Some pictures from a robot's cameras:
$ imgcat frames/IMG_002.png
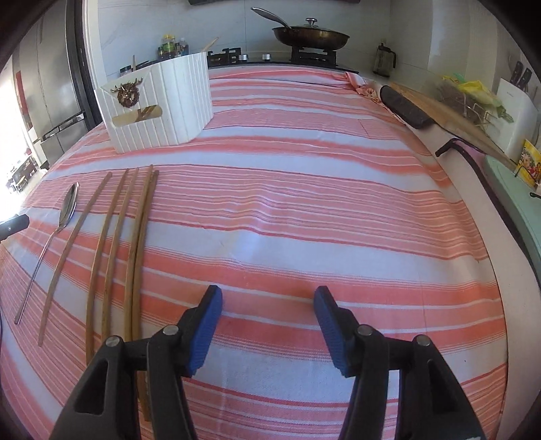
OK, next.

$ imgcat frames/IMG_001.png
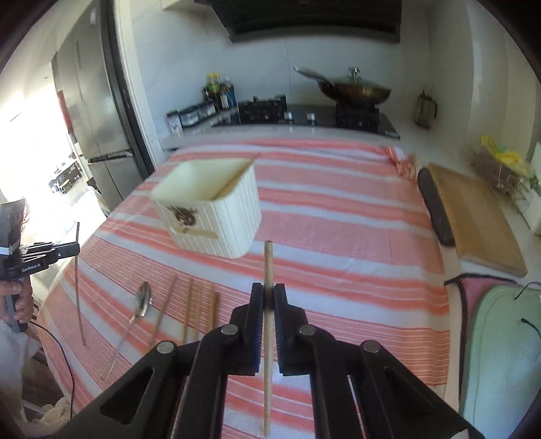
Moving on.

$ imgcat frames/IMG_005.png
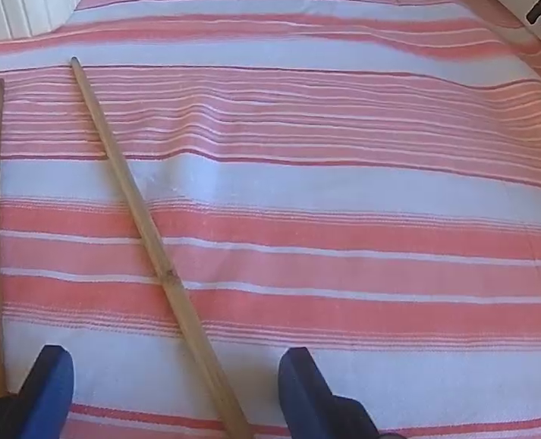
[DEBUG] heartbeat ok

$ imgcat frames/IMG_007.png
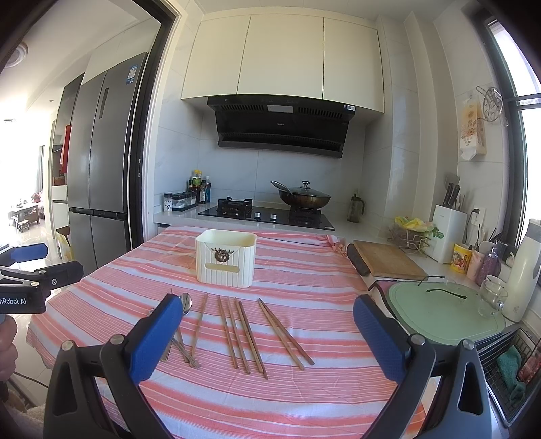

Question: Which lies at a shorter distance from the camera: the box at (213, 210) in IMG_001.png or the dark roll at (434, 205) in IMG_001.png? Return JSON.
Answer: {"result": "box"}

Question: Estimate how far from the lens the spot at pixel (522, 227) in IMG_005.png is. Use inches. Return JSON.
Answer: {"result_in": 6.9}

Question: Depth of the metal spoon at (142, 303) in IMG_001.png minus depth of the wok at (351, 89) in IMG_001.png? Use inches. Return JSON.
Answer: {"result_in": -11.0}

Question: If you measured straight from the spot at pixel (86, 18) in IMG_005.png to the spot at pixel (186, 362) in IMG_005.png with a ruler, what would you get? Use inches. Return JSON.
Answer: {"result_in": 10.8}

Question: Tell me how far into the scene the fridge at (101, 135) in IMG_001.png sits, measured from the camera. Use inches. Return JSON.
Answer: {"result_in": 32.9}

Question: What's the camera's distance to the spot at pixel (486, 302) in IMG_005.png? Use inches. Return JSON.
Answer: {"result_in": 5.9}

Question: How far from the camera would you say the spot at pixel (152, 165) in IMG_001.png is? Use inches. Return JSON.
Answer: {"result_in": 33.6}

